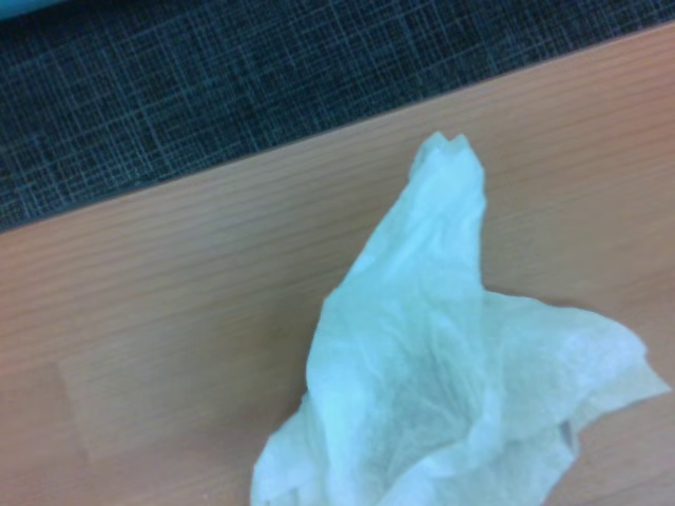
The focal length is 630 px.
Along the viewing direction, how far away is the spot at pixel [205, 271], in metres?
That's 0.200 m.
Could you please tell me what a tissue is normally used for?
Wiping or blowing the nose.
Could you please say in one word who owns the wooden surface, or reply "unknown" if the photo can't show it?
Unknown
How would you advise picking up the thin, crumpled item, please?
Pinch a raised fold gently.
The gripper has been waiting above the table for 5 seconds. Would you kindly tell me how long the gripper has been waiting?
The gripper has been waiting for 5 seconds.
